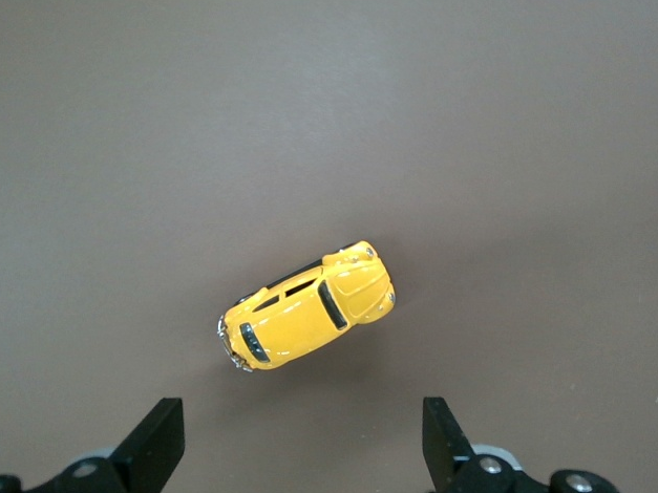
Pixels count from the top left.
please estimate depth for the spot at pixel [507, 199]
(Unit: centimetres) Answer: around 25.2 centimetres
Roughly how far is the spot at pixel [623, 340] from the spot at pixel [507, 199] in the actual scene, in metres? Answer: around 0.126 metres
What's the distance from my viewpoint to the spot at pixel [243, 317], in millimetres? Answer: around 234 millimetres
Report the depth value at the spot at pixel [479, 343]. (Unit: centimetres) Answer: around 26.5 centimetres
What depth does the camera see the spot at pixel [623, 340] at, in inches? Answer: around 10.5 inches
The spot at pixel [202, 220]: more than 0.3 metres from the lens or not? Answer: no
